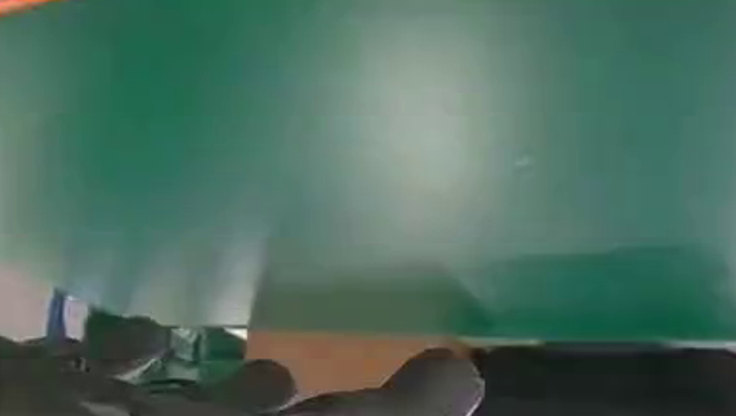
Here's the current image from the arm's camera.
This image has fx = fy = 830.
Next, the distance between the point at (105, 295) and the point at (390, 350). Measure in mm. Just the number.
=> 282
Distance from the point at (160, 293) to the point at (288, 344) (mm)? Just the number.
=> 148
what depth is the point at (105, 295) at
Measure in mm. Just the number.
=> 783
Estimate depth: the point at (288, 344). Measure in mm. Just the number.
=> 832
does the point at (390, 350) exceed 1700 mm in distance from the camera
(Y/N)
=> N
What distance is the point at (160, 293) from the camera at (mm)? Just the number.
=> 755
